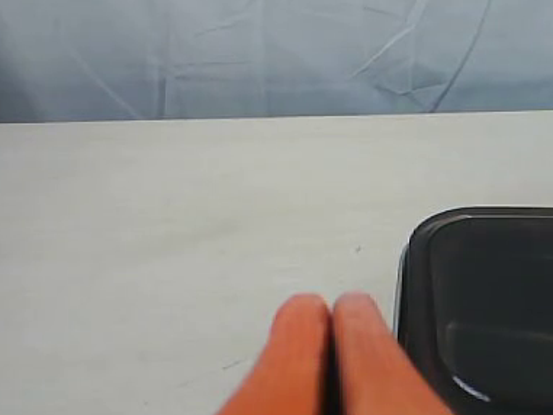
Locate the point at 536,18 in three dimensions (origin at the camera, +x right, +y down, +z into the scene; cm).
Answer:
(26.4, -19.2, 70.5)

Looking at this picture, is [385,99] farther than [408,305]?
Yes

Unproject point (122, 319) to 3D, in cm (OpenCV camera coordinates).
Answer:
(-9.2, 6.7, 44.4)

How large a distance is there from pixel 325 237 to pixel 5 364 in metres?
0.22

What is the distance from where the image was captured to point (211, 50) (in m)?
0.73

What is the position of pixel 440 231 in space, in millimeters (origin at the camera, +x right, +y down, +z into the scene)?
(89, 13, 384)

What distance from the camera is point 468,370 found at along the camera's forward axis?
0.30 metres

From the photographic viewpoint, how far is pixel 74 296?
46.6 cm

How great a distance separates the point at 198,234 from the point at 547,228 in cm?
24.8

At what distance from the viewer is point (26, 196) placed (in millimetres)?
579

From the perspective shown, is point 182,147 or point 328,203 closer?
point 328,203

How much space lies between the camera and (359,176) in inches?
23.15

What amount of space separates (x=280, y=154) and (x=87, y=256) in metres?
0.20

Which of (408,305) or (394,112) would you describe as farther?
(394,112)

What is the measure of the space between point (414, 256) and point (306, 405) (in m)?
0.29

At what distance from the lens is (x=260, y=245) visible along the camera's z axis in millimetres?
506

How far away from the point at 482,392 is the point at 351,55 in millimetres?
501

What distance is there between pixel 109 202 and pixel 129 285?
0.11 meters

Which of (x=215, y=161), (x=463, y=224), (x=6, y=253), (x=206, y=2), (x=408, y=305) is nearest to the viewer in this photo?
(x=408, y=305)

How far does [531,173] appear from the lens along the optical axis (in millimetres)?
586

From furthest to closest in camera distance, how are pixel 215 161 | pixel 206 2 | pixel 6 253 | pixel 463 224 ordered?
pixel 206 2 → pixel 215 161 → pixel 6 253 → pixel 463 224

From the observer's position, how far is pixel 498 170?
592 mm

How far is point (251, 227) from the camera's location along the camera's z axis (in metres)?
0.53
